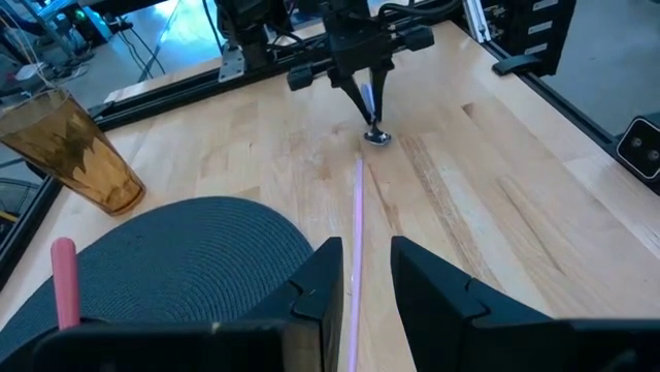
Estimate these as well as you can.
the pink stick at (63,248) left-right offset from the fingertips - left 23cm
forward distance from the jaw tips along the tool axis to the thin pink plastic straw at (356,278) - 17cm
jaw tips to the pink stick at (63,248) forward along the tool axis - 14cm
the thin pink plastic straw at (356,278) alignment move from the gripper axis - right 1cm and down 13cm
